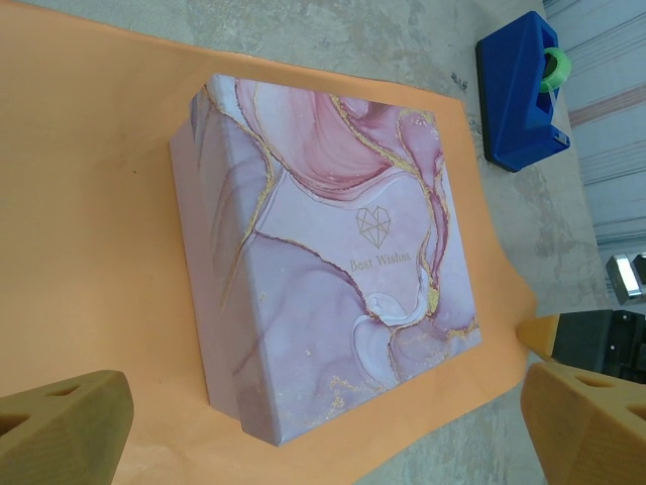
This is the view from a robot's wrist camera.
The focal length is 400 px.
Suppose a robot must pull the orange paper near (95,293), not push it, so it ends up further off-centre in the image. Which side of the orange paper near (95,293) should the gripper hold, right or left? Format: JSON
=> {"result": "left"}
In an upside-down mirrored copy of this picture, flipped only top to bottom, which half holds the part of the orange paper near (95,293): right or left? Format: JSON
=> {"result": "left"}
